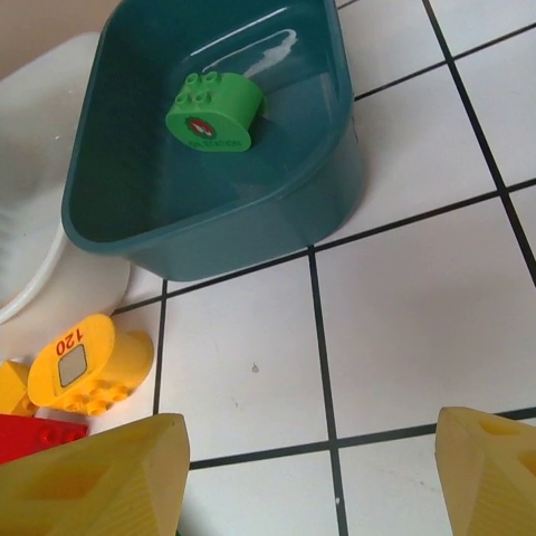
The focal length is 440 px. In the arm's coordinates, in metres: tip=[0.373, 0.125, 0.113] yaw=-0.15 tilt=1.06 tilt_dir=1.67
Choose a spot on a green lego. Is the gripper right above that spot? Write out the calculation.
Green lego: pixel (214, 108)
Spot straight below the gripper: (416, 480)
Error right in the picture ~ -0.079 m
Error up in the picture ~ 0.203 m
Picture right, in the arm's axes = (cos(yaw), sin(yaw)) = (cos(-0.15), sin(-0.15)) = (0.989, -0.149)
Picture up, in the arm's axes = (-sin(yaw), cos(yaw)) = (0.149, 0.989)
Move = error right * picture right + error up * picture up = -0.079 * (0.989, -0.149) + 0.203 * (0.149, 0.989) = (-0.048, 0.213) m
Goal = tip + move = (0.373, 0.125) + (-0.048, 0.213) = (0.325, 0.338) m
Length of the move = sqrt((-0.048)**2 + 0.213**2) = 0.218 m
Lined up (within 0.02 m)? 0.218 >= 0.02, so no
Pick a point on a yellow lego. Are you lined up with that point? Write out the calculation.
Yellow lego: pixel (93, 367)
Spot straight below the gripper: (416, 480)
Error right in the picture ~ -0.151 m
Error up in the picture ~ 0.058 m
Picture right, in the arm's axes = (cos(yaw), sin(yaw)) = (cos(-0.15), sin(-0.15)) = (0.989, -0.149)
Picture up, in the arm's axes = (-sin(yaw), cos(yaw)) = (0.149, 0.989)
Move = error right * picture right + error up * picture up = -0.151 * (0.989, -0.149) + 0.058 * (0.149, 0.989) = (-0.141, 0.080) m
Goal = tip + move = (0.373, 0.125) + (-0.141, 0.080) = (0.232, 0.205) m
Length of the move = sqrt((-0.141)**2 + 0.080**2) = 0.162 m
Lined up (within 0.02 m)? 0.162 >= 0.02, so no
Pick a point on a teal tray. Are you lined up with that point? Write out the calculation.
Teal tray: pixel (200, 194)
Spot straight below the gripper: (416, 480)
Error right in the picture ~ -0.114 m
Error up in the picture ~ 0.176 m
Picture right, in the arm's axes = (cos(yaw), sin(yaw)) = (cos(-0.15), sin(-0.15)) = (0.989, -0.149)
Picture up, in the arm's axes = (-sin(yaw), cos(yaw)) = (0.149, 0.989)
Move = error right * picture right + error up * picture up = -0.114 * (0.989, -0.149) + 0.176 * (0.149, 0.989) = (-0.087, 0.191) m
Goal = tip + move = (0.373, 0.125) + (-0.087, 0.191) = (0.286, 0.316) m
Length of the move = sqrt((-0.087)**2 + 0.191**2) = 0.210 m
Lined up (within 0.02 m)? 0.210 >= 0.02, so no
